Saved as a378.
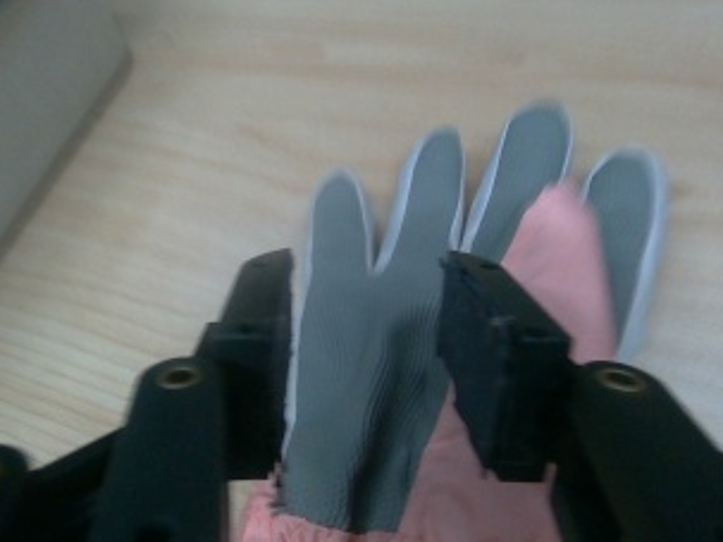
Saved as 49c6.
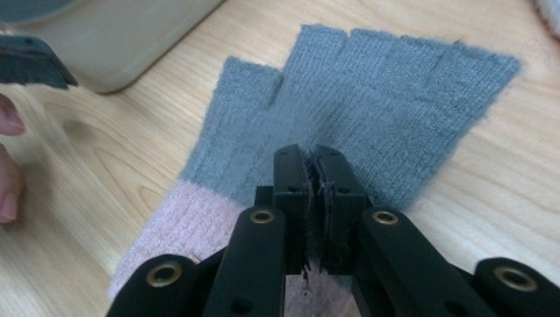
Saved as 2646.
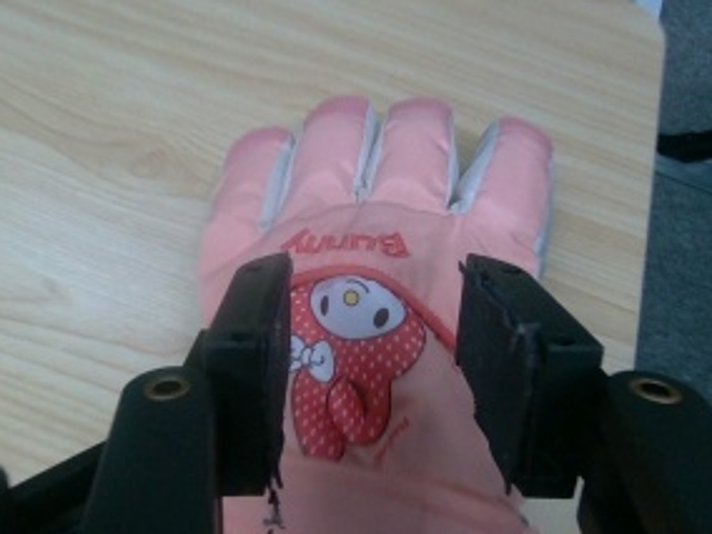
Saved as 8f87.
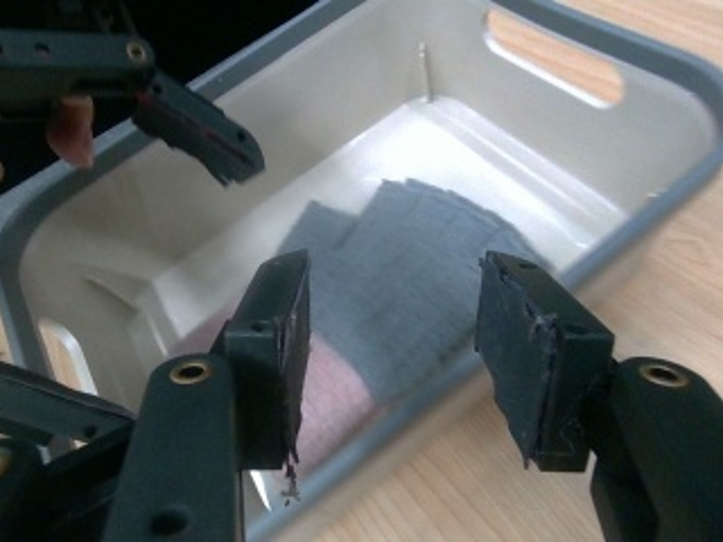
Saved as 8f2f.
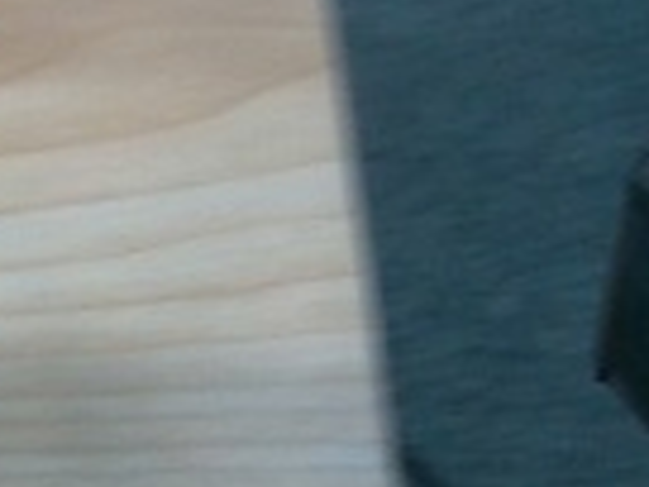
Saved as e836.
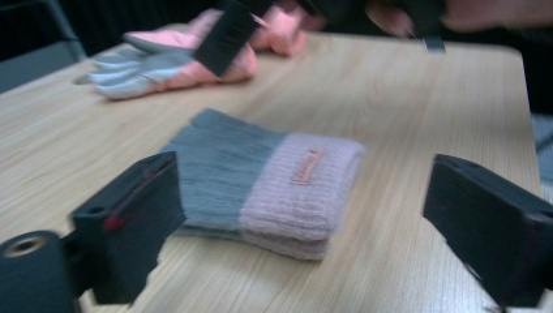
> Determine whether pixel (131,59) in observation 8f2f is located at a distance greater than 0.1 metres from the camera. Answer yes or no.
Yes.
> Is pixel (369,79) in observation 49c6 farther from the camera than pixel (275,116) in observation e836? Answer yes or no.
No.
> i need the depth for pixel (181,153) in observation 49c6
0.198 metres.
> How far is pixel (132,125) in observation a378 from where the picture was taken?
0.262 metres.
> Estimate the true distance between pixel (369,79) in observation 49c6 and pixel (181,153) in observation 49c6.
0.132 metres.
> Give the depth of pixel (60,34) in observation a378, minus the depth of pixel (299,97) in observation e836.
-0.070 metres.
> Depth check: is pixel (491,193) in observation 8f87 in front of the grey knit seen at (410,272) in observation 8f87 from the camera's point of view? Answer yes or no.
No.
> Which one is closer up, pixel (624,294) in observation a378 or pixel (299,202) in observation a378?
Pixel (624,294) in observation a378.
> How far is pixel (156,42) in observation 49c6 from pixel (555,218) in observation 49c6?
0.277 metres.
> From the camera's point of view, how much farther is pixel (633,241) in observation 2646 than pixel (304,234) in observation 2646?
0.070 metres.
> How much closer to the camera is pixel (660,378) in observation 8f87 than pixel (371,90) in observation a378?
0.179 metres.
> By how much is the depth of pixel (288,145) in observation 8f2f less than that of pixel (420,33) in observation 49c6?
0.064 metres.
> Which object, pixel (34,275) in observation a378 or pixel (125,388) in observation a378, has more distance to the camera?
Pixel (34,275) in observation a378.
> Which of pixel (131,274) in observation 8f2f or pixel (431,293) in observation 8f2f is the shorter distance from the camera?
Pixel (131,274) in observation 8f2f.
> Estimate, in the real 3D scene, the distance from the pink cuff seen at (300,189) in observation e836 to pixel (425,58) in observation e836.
0.295 metres.
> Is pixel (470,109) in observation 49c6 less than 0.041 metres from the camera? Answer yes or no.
No.
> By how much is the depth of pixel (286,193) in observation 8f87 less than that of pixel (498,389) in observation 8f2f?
0.541 metres.
